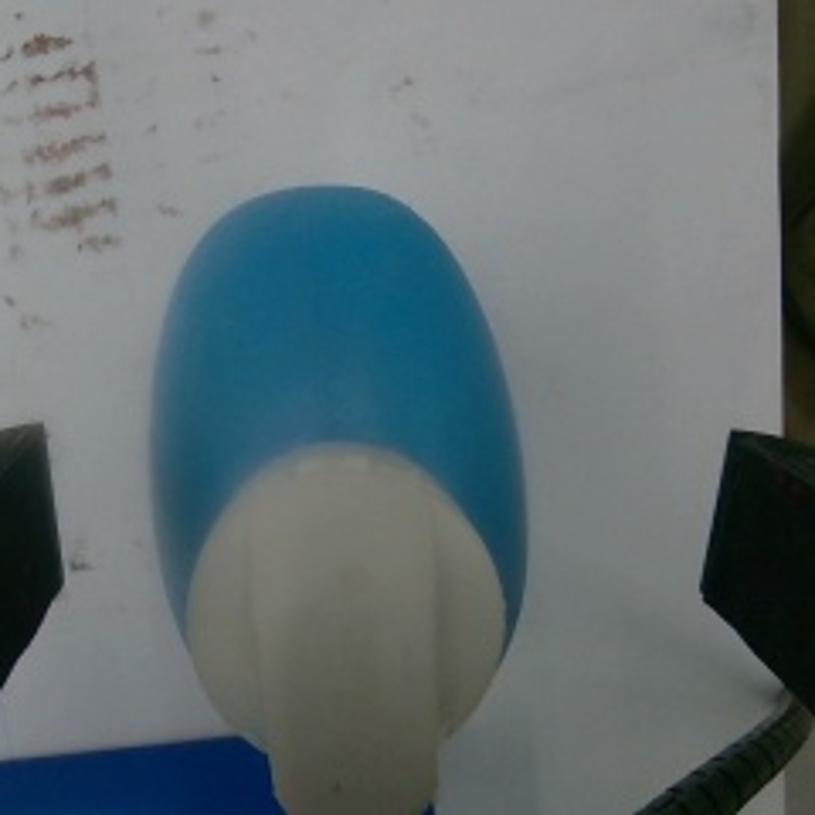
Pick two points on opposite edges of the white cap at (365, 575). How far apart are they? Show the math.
True size: about 3.2 cm
Edge pixels: (272, 768), (417, 469)
Apparent size = sqrt((417 - 272)^2 + (768 - 469)^2) = 332 px
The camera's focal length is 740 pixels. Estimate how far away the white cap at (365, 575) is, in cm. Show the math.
Distance = focal length * true size / apparent size = 740 * 3.2 / 332 = 7.1 cm
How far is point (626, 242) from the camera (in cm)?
24.8
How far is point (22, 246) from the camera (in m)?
0.248
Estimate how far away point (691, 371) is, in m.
0.254
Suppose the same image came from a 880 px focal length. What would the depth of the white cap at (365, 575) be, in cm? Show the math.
Distance = focal length * true size / apparent size = 880 * 3.2 / 332 = 8.5 cm
